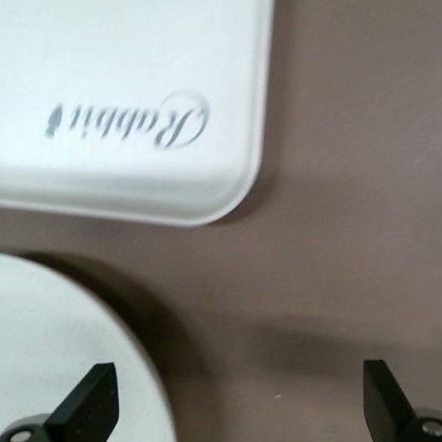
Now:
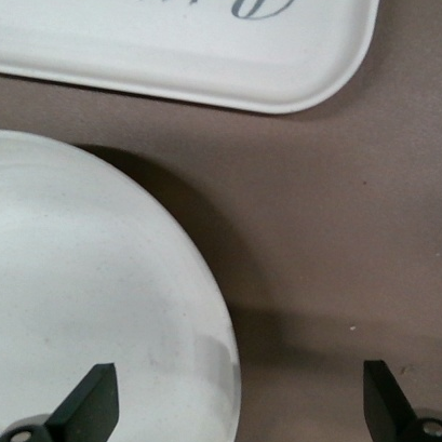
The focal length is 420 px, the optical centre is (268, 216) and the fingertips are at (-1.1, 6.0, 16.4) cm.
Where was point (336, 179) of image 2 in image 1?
[252, 270]
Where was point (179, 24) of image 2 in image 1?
[115, 156]
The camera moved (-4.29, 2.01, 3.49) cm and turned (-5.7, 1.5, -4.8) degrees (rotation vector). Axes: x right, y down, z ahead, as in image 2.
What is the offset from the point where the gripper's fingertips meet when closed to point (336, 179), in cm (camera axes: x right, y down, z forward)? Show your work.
Match in image 1: (252, 270)
Lens distortion: small
Corrected for the turn = (252, 270) rotated by (5.7, -1.5, 4.8) degrees = (238, 226)
Shift in x = 238 - 336 = -98 px
Pixels from centre = 238 - 268 = -30 px
Depth = (focal length × move right - pixels from centre × move ahead) / shift = (420 × (-4.29) - (-30) × 3.49) / (-98) = (-1801.8 - (-104.7)) / (-98) = -1697.1 / (-98) = 17.3 cm
Right of the camera = (x - centre x) × depth / focal length = (336 - 268) × 17.3 / 420 = 2.8 cm
Down from the camera = (y - centre y) × depth / focal length = (179 - 216) × 17.3 / 420 = -1.5 cm
From the fingertips = (right, down, depth) - fingertips = (2.8, -1.5, 17.3) - (-1.1, 6.0, 16.4) = (3.9, -7.5, 0.9) cm
If I closed now, would that point be between the fingertips? no
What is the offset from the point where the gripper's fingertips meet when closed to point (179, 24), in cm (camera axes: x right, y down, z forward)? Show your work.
Match in image 1: (115, 156)
Lens distortion: small
Corrected for the turn = (115, 156) rotated by (5.7, -1.5, 4.8) degrees = (107, 98)
Shift in y = 98 - 24 = 74 px
Pixels from centre = 98 - 216 = -118 px
Depth = (focal length × move down - pixels from centre × move ahead) / shift = (420 × 2.01 - (-118) × 3.49) / 74 = (844.2 - (-411.82)) / 74 = 1256.02 / 74 = 17.0 cm
Right of the camera = (x - centre x) × depth / focal length = (179 - 268) × 17.0 / 420 = -3.6 cm
Down from the camera = (y - centre y) × depth / focal length = (24 - 216) × 17.0 / 420 = -7.8 cm
From the fingertips = (right, down, depth) - fingertips = (-3.6, -7.8, 17.0) - (-1.1, 6.0, 16.4) = (-2.5, -13.8, 0.6) cm
If I closed now, would that point be between the fingertips? no
